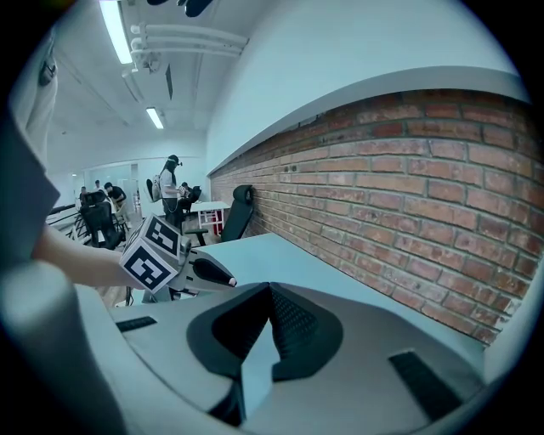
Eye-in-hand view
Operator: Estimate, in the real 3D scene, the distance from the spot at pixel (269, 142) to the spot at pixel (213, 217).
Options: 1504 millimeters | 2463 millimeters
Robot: 1504 millimeters
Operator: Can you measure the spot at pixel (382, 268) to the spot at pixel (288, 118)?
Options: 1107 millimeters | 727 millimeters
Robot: 727 millimeters
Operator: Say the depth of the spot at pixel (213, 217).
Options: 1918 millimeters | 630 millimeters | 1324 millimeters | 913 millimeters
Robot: 1918 millimeters
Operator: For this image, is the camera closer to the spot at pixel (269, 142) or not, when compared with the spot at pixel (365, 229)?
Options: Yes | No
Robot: No
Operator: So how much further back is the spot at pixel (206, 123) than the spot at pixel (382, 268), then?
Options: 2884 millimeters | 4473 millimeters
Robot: 2884 millimeters
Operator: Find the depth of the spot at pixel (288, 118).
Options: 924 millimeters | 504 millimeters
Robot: 504 millimeters
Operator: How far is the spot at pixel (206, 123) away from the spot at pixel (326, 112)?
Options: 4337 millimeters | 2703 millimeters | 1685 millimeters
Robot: 4337 millimeters
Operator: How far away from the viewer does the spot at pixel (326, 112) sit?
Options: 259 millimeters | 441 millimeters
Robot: 441 millimeters
